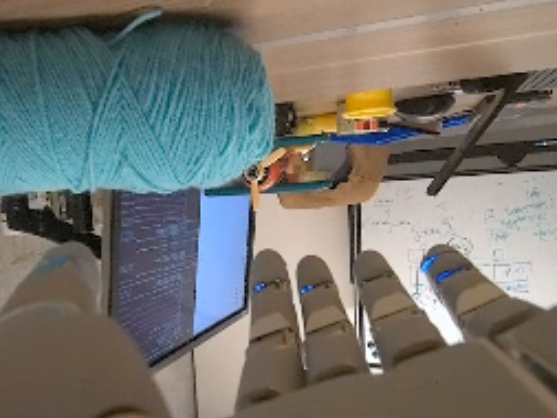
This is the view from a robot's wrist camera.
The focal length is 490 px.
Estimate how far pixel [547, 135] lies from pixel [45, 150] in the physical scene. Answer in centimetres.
approximately 203.2 centimetres
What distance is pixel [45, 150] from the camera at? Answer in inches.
approximately 11.8 inches
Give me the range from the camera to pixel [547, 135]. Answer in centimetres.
approximately 197.4 centimetres
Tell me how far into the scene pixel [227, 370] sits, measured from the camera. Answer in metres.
approximately 2.564 metres
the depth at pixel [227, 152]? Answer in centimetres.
approximately 32.7 centimetres
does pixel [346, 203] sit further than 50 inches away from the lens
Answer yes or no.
yes
